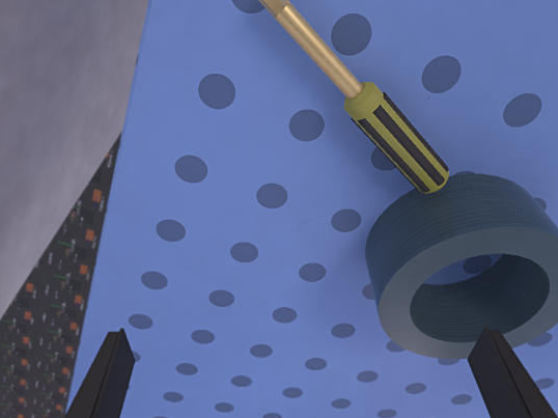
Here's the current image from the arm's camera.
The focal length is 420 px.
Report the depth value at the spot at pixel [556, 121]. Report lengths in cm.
22.4 centimeters

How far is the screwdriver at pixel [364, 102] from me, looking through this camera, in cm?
19.7 centimeters

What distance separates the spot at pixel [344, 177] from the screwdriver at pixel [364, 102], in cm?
5.8 centimeters

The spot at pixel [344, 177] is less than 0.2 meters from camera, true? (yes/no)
No

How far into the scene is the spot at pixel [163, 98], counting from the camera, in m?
0.216 meters

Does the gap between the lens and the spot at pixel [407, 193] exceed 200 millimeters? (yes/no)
Yes

